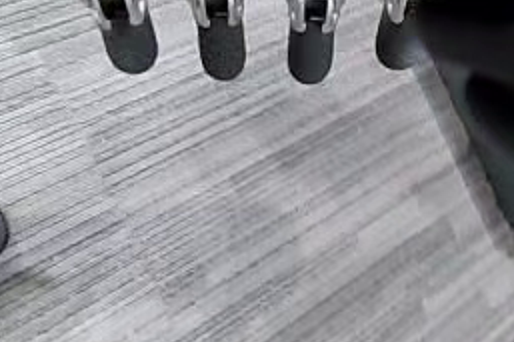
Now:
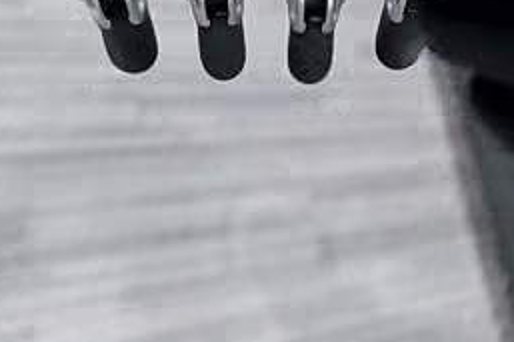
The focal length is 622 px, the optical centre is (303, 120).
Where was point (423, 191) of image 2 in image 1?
out of view
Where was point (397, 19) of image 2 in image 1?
on the gripper
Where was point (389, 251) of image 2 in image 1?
out of view
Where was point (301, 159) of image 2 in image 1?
out of view
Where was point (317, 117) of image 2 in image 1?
out of view
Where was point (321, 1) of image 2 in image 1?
on the gripper
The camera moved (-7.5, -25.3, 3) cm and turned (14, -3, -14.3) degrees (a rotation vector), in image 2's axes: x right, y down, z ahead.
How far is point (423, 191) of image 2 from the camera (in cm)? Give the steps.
In image 1: out of view, so can't triangulate
Estimated depth ≈ 75.4 cm
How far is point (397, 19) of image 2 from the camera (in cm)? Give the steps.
In image 1: it moves with the camera, so can't triangulate
Estimated depth ≈ 14.6 cm
